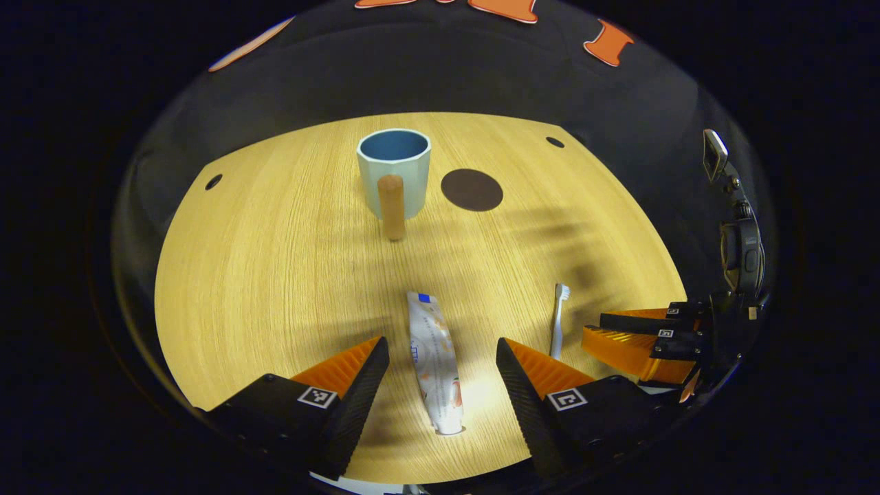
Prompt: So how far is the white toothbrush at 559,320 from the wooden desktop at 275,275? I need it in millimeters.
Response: approx. 328 millimeters

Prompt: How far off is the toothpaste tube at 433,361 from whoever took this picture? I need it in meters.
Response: approx. 0.168 meters

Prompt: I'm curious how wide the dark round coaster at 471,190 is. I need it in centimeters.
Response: approx. 9.1 centimeters

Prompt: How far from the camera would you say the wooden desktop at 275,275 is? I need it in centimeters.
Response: approx. 20.2 centimeters

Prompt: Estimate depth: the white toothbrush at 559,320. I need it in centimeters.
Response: approx. 20.8 centimeters

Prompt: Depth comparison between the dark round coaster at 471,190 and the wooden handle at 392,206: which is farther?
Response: the dark round coaster

